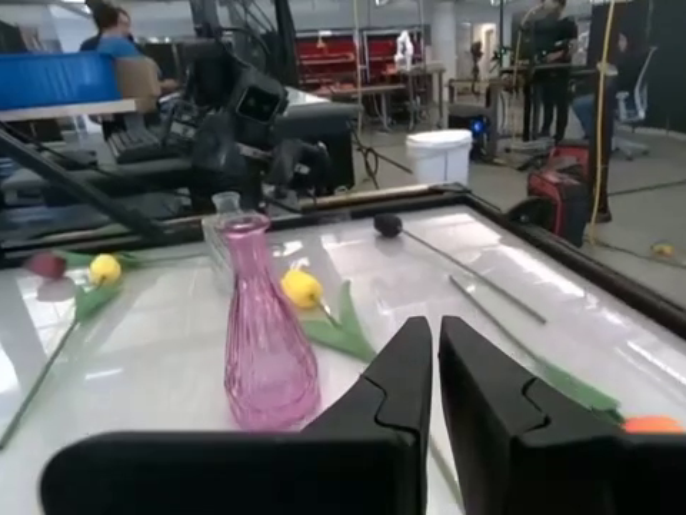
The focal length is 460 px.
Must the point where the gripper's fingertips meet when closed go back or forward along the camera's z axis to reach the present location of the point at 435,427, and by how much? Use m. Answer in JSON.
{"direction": "forward", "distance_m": 0.192}

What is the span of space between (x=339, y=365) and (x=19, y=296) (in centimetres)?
41.6

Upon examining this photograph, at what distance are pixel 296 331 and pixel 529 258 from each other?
348mm

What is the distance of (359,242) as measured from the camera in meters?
0.648

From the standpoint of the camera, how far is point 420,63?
15.763 feet

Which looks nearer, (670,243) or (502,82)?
(670,243)

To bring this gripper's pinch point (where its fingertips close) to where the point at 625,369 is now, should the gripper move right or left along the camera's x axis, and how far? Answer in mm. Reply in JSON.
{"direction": "right", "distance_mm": 189}

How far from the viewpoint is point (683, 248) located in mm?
2576

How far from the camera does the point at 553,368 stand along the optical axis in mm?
336

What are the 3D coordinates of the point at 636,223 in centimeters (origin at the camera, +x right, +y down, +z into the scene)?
(204.7, -23.5, 301.9)

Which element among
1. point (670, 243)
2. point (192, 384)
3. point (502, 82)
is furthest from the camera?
point (502, 82)

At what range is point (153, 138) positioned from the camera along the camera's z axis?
3.707 feet

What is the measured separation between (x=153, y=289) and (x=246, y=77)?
0.880 feet

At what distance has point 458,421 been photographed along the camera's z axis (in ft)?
0.262

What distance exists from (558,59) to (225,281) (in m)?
4.832

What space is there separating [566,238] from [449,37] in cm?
295.6

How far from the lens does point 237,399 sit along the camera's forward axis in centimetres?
32.3

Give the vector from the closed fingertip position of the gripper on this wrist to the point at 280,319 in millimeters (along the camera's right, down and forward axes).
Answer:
(-63, 23, 209)

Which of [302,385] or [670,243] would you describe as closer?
[302,385]

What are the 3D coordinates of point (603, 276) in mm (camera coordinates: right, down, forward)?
(275, 20, 460)

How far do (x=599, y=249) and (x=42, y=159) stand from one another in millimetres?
2828

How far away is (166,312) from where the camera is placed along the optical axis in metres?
0.503

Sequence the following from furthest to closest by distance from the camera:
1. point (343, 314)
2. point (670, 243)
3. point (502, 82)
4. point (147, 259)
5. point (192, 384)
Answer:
point (502, 82) → point (670, 243) → point (147, 259) → point (343, 314) → point (192, 384)

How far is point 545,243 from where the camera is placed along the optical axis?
564 millimetres

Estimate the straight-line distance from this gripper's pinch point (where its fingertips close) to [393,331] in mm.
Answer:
322

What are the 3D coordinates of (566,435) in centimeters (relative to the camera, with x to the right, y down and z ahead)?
(2.8, 2.2, 5.5)
